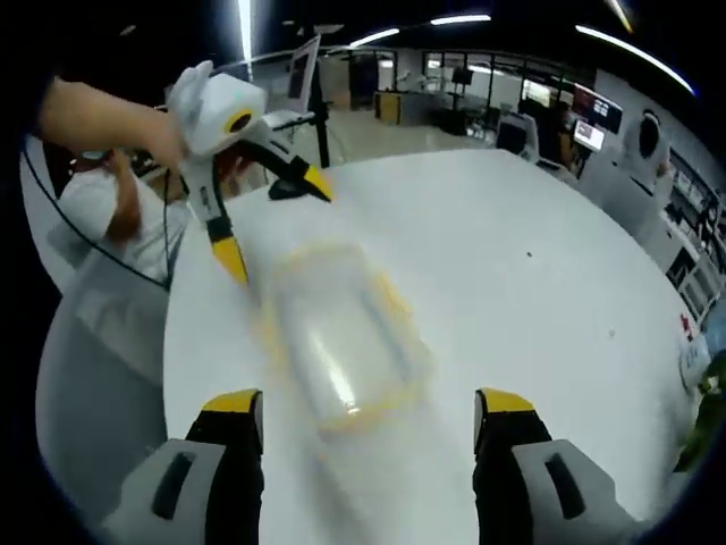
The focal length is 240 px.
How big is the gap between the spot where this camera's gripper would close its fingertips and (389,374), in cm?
10.9

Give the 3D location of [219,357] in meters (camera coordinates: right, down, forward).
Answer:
(-0.176, 0.094, 0.238)

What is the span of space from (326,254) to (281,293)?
90 millimetres

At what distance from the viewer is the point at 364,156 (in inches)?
102.88

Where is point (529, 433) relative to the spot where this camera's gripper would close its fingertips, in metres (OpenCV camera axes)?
(0.049, 0.001, -0.068)

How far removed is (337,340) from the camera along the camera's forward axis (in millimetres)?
257

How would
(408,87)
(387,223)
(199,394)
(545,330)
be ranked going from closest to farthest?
1. (199,394)
2. (545,330)
3. (387,223)
4. (408,87)

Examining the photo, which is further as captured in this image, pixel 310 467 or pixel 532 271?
pixel 532 271

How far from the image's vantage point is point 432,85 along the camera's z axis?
354.1cm

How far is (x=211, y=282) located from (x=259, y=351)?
0.538 ft

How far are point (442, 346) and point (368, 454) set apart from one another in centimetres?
13.8

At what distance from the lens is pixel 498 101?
3262mm

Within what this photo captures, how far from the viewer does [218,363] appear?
232 mm

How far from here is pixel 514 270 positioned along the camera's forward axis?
1.053ft

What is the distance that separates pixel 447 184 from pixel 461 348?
16.62 inches

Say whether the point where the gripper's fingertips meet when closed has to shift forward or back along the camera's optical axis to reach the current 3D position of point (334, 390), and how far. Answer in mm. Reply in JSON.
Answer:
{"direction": "forward", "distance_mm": 90}

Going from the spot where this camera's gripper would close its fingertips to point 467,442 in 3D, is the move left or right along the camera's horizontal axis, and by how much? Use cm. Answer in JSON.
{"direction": "right", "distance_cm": 8.4}

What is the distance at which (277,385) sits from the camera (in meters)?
0.219

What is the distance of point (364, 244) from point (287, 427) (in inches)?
10.75

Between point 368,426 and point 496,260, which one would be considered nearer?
point 368,426

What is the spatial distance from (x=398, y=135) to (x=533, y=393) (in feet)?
13.075

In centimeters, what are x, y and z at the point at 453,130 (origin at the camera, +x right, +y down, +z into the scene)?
(161.7, -278.2, 364.8)

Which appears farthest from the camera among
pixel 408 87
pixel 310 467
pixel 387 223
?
pixel 408 87

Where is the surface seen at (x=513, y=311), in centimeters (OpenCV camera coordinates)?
(19.2, 4.3, 27.0)

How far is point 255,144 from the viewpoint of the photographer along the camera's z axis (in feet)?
0.673

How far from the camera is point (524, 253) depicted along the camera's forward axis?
34.8cm
